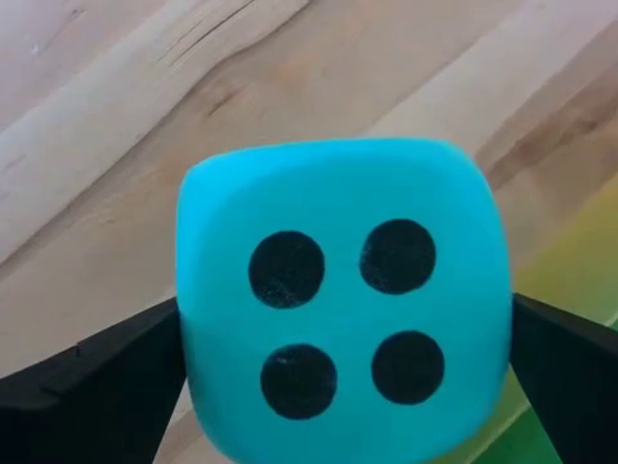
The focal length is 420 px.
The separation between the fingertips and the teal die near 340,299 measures 1.8 cm.
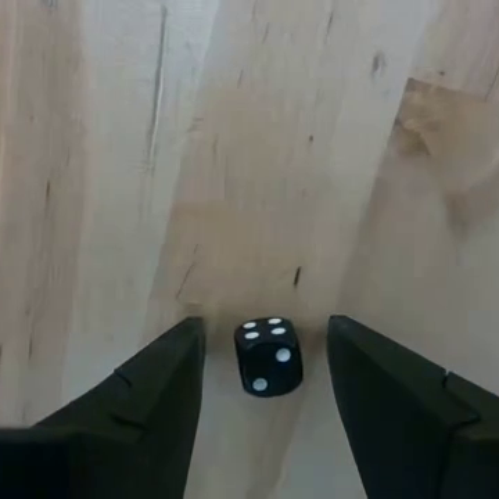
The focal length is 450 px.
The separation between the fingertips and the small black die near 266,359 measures 0.7 cm.
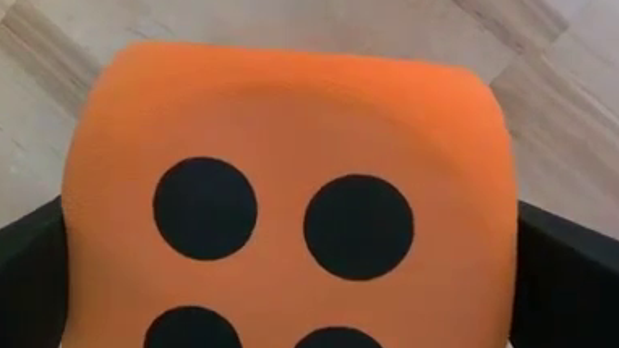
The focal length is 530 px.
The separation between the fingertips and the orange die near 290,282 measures 2.4 cm.
